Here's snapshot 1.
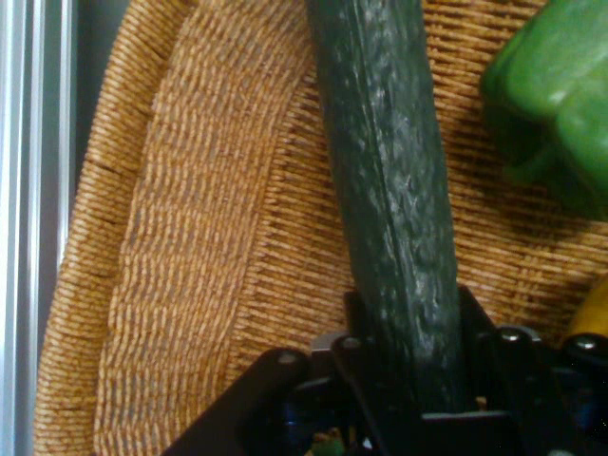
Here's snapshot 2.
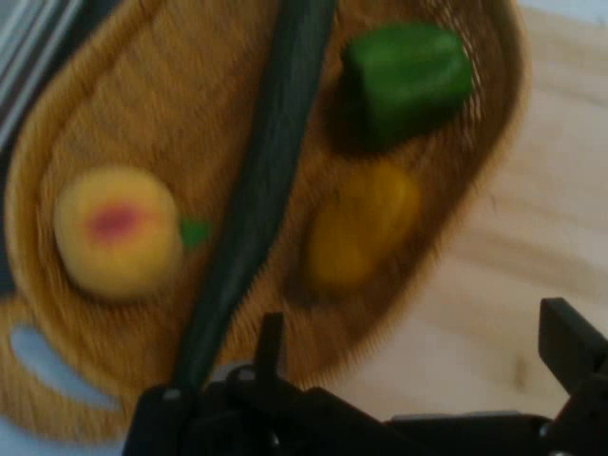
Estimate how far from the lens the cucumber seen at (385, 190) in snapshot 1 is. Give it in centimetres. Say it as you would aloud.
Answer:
fifteen centimetres
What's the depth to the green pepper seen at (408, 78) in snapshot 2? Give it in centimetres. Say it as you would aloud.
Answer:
thirty-seven centimetres
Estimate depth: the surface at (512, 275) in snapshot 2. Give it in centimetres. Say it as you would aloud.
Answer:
thirty-eight centimetres
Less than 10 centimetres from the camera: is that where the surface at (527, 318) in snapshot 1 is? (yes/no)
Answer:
no
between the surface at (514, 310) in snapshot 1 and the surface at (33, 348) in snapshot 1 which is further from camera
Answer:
the surface at (33, 348) in snapshot 1
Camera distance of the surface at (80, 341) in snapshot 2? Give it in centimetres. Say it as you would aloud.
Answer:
thirty-six centimetres
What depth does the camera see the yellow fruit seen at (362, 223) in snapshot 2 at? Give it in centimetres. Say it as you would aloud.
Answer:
thirty-four centimetres
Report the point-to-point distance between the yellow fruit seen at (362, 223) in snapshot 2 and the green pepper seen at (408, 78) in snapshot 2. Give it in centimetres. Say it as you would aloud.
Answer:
ten centimetres
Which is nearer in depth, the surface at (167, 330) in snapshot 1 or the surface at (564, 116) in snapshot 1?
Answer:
the surface at (564, 116) in snapshot 1
